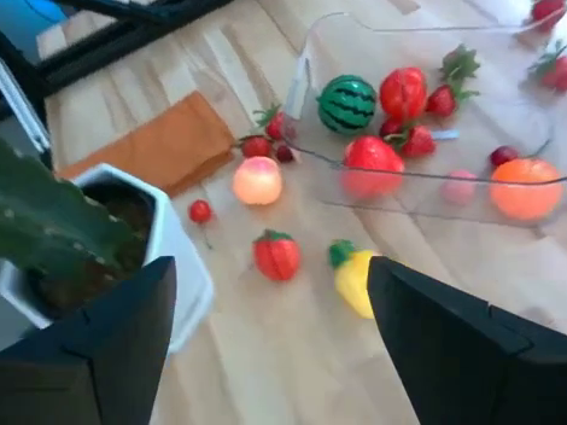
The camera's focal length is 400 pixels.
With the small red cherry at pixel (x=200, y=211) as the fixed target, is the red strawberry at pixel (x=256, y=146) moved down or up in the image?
down
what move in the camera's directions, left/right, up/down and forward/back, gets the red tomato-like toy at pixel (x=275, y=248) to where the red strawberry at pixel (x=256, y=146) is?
left 16 mm / up 105 mm / forward 79 mm
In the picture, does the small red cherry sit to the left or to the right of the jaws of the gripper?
left
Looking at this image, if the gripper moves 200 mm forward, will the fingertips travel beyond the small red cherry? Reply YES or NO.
NO
